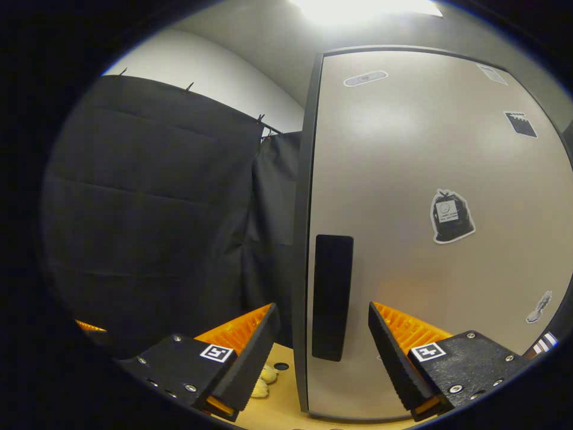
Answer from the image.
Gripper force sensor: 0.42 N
Estimate the distance between the camera and the cabinet door at [436, 239]. Roughly is fine. Answer: approx. 138 mm
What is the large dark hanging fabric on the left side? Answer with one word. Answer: Curtain
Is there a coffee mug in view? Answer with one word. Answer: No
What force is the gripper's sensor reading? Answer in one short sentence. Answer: The gripper's force sensor reads 0.42 N.
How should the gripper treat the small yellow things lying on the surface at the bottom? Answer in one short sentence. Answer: Pick them up with a light grip so they aren't squashed.
